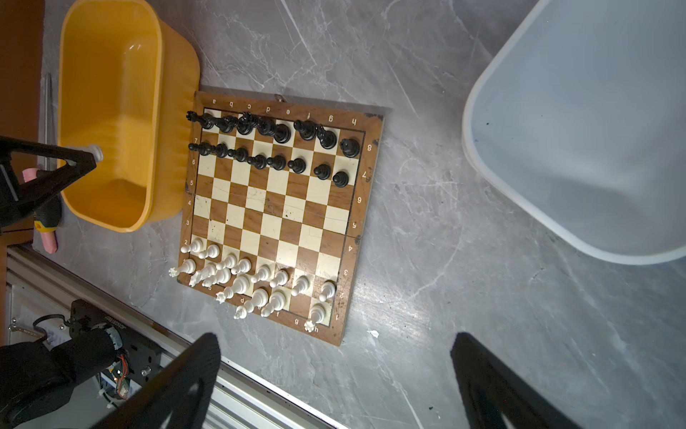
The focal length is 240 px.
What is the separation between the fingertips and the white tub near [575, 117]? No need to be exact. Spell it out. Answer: Twenty-seven centimetres
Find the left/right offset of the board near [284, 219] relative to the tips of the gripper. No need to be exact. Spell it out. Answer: Six centimetres left
